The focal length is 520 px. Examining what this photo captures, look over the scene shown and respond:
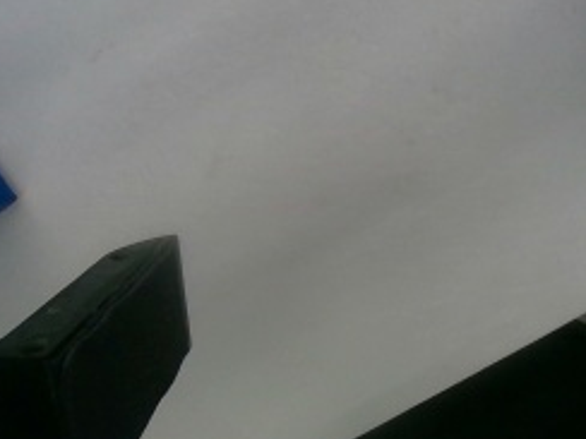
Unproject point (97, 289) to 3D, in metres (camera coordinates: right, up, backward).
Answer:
(-0.028, -0.010, -0.078)

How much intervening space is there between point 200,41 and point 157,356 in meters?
0.124

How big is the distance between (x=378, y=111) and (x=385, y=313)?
0.244 ft

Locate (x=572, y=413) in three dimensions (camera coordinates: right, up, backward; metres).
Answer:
(0.164, -0.115, -0.287)

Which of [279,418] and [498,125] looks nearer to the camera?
[498,125]

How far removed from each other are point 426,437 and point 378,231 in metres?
0.176

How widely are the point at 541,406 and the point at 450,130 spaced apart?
20.0cm

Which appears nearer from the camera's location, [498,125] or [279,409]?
[498,125]

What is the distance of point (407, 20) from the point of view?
6.87 inches

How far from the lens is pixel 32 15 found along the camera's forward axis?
0.600 feet

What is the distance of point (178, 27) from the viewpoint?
0.591 feet

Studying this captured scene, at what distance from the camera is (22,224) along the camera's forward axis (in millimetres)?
196

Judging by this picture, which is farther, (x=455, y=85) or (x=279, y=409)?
(x=279, y=409)

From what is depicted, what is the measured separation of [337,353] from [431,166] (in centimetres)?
7.9

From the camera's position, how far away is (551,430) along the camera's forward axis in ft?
0.943

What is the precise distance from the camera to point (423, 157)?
0.597 feet

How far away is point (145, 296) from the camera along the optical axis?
0.273 ft

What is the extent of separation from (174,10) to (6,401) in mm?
147

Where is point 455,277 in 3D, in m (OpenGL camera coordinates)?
(0.061, -0.022, -0.189)

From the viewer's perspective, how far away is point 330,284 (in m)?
0.193

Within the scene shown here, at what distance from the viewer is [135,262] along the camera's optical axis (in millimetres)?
86
